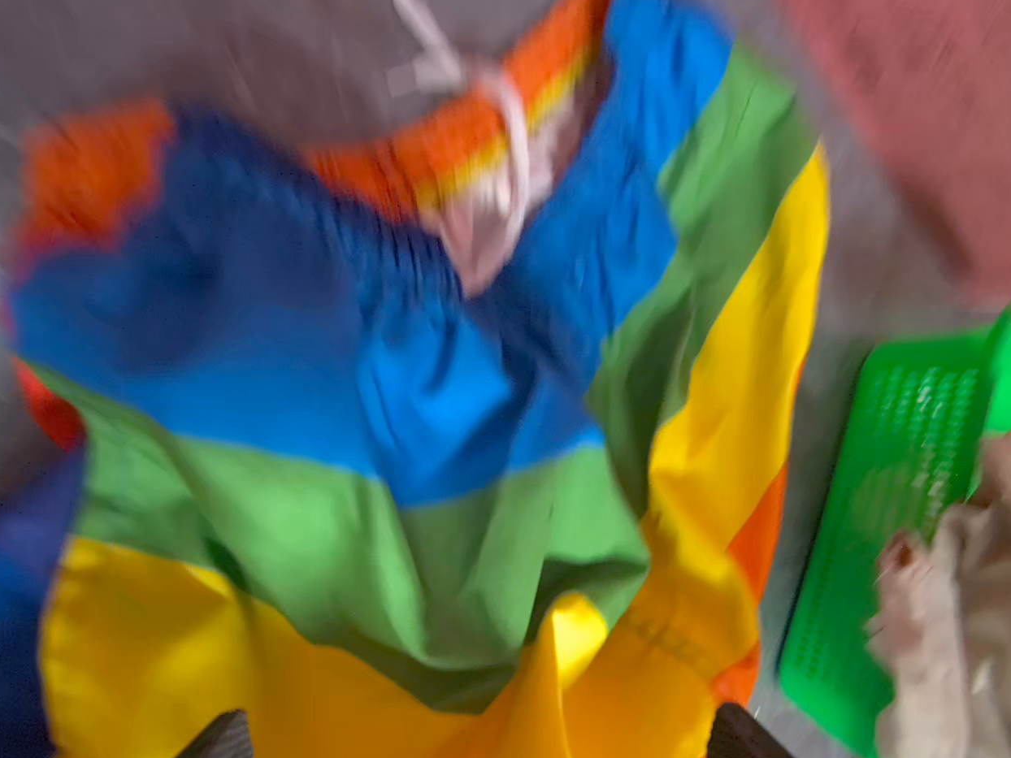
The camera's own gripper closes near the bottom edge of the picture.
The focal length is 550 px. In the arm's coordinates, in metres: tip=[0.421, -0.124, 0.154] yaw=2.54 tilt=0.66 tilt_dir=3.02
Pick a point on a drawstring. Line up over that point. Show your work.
Drawstring: at (439, 71)
Where the gripper would land: (357, 613)
Gap right in the image ≈ 0.080 m
Gap up in the image ≈ 0.159 m
Image right, in the arm's axes = (cos(yaw), sin(yaw)) = (cos(2.54), sin(2.54)) = (-0.824, 0.566)
Image up, in the arm's axes = (-sin(yaw), cos(yaw)) = (-0.566, -0.824)
Move = gap right × image right + gap up × image up = 0.080 × (-0.824, 0.566) + 0.159 × (-0.566, -0.824) = (-0.156, -0.086) m
New position = tip + move = (0.421, -0.124) + (-0.156, -0.086) = (0.265, -0.210) m
Distance to move = √((-0.156)² + (-0.086)²) = 0.178 m
Already lined up (within 0.02 m)? 0.178 ≥ 0.02, so no
